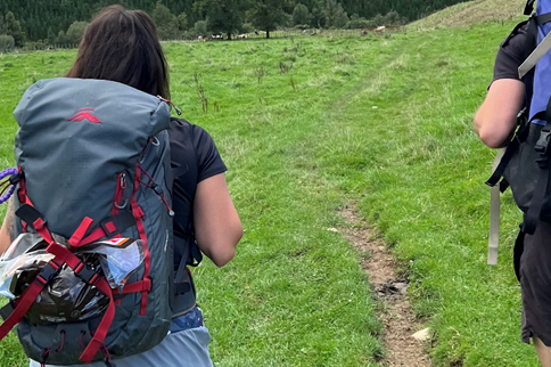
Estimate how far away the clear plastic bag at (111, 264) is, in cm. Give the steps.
Edges: (102, 268), (139, 241)
True size ≈ 14.7 cm
Size in the image = √((139 - 102)² + (268 - 241)²) = 46 px
Focal length ≈ 600 px
Distance = focal length × true size / size in the image = 600 × 14.7 / 46 = 191.7 cm
